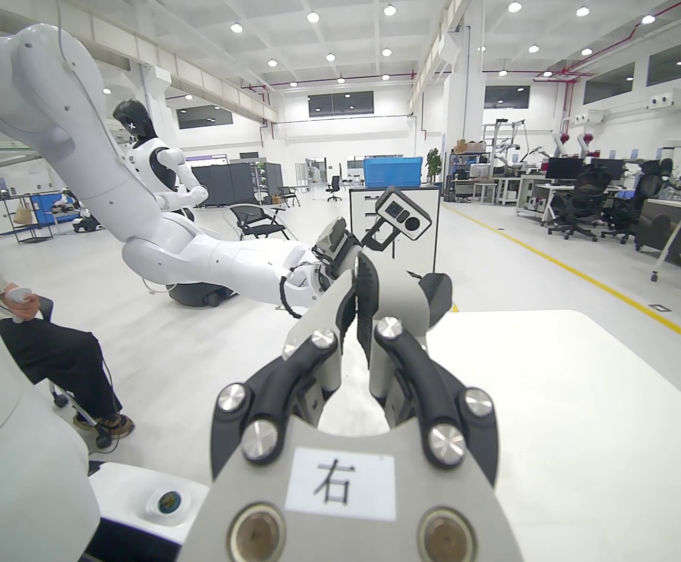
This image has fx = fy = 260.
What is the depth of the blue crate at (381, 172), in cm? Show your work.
Physical span ~ 44.8 cm
Opposite edges: (364, 173), (421, 171)
Apparent span = sqrt((421 - 364)**2 + (173 - 171)**2) = 57 px
Depth = focal length * physical span / apparent span = 260 * 44.8 / 57 = 204.4 cm
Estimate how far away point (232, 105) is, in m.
5.927
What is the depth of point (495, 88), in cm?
606.5
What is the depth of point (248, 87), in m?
6.209
